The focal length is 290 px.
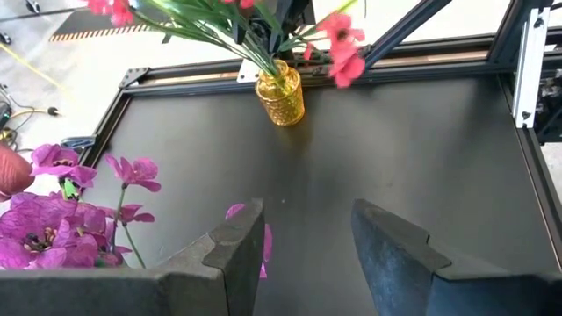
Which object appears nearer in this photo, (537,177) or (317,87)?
(537,177)

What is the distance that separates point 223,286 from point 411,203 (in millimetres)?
364

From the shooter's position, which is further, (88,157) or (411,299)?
(88,157)

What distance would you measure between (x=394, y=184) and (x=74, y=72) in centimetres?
316.4

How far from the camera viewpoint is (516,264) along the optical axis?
0.309 m

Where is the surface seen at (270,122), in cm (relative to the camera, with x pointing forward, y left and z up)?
(51.0, 2.4, 6.9)

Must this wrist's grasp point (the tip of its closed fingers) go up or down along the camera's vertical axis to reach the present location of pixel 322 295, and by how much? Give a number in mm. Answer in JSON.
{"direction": "down", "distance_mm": 142}

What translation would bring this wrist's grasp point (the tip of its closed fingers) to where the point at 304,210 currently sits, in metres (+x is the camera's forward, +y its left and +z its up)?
(0.294, -0.019, -0.051)

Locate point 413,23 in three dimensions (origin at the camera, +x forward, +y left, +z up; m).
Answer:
(0.407, -0.187, 0.199)

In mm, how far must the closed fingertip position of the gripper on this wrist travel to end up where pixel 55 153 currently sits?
143

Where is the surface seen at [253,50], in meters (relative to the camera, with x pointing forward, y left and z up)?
(0.373, 0.040, 0.145)

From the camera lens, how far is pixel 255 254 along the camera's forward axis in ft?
0.277

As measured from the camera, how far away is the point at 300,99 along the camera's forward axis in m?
0.472

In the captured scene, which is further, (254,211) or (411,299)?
(254,211)

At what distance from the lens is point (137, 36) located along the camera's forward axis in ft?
8.780

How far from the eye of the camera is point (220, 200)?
0.447m

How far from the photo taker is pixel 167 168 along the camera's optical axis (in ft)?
1.680

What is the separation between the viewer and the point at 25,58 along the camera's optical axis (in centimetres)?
300.9

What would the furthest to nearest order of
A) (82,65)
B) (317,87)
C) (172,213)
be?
(82,65) > (317,87) > (172,213)

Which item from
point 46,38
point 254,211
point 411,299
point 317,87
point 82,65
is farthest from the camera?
point 46,38

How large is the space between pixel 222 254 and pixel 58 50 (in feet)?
12.700

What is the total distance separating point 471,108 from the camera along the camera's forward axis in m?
0.427

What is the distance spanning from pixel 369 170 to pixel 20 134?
9.624 ft

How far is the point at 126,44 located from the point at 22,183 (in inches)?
117.81

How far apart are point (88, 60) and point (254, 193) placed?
303.1cm

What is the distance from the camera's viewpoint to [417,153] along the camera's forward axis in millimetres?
409

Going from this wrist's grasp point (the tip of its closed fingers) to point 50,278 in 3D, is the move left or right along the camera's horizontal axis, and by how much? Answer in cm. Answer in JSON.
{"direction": "left", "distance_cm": 3.9}
